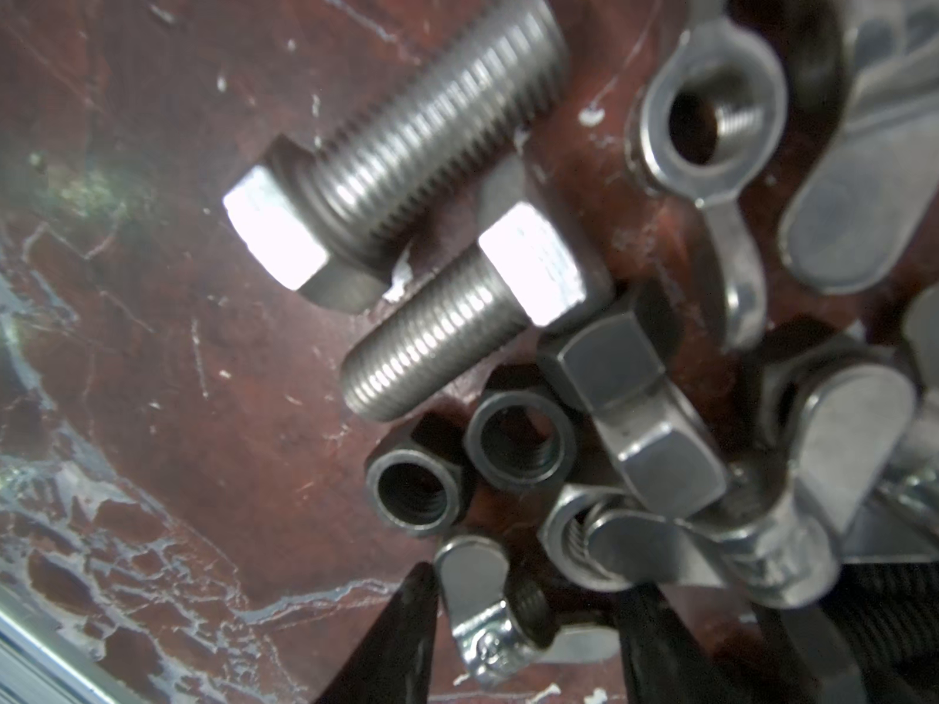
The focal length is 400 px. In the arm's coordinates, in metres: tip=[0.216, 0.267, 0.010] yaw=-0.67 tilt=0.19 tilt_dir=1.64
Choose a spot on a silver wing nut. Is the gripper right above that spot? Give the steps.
Silver wing nut: pixel (489, 616)
Spot straight below the gripper: (525, 579)
Offset right in the picture ≈ -0.005 m
Offset up in the picture ≈ 0.002 m
Picture right, in the arm's axes = (cos(yaw), sin(yaw)) = (cos(-0.67), sin(-0.67)) = (0.784, -0.621)
Picture up, in the arm's axes = (-sin(yaw), cos(yaw)) = (0.621, 0.784)
Move = offset right · picture right + offset up · picture up = -0.005 · (0.784, -0.621) + 0.002 · (0.621, 0.784) = (-0.003, 0.005) m
Target = tip + move = (0.216, 0.267) + (-0.003, 0.005) = (0.213, 0.272) m
Length of the move = √((-0.003)² + 0.005²) = 0.006 m
Lined up (within 0.02 m)? 0.006 < 0.02, so yes
